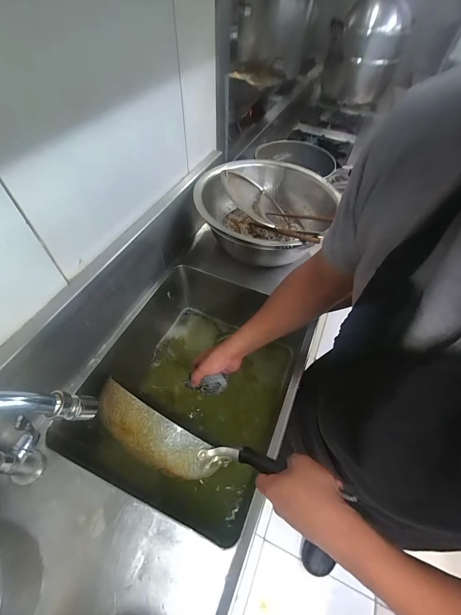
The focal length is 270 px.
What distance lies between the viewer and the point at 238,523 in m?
0.531

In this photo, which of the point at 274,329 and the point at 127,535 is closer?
the point at 127,535

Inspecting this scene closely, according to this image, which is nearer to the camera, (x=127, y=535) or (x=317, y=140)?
(x=127, y=535)

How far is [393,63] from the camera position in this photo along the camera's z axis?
148.0 cm

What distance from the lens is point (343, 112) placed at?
61.75 inches

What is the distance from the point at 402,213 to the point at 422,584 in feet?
1.054

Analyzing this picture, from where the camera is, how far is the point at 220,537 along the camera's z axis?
0.515m

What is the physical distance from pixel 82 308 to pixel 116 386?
146mm

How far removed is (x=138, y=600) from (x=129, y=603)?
0.011m

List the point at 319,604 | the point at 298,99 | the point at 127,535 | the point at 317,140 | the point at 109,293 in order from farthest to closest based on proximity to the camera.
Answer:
1. the point at 298,99
2. the point at 317,140
3. the point at 319,604
4. the point at 109,293
5. the point at 127,535

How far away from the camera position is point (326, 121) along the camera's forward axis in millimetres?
1549

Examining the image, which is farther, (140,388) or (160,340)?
(160,340)

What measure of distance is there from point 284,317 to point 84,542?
447 millimetres

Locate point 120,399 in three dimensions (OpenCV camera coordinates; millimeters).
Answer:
(-178, 150, 446)

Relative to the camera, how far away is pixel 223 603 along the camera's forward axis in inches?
13.67

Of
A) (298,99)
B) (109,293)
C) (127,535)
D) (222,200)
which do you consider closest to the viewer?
(127,535)

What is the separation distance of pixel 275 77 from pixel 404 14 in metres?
0.694

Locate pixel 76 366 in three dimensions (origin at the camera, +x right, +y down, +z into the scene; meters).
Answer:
(-0.285, 0.110, 0.509)

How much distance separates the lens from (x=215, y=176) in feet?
2.298

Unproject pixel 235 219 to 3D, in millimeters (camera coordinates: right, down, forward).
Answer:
(15, -241, 749)

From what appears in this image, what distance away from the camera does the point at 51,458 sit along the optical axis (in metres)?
0.443

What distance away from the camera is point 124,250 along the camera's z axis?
1.667 ft

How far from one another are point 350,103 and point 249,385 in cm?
180.7
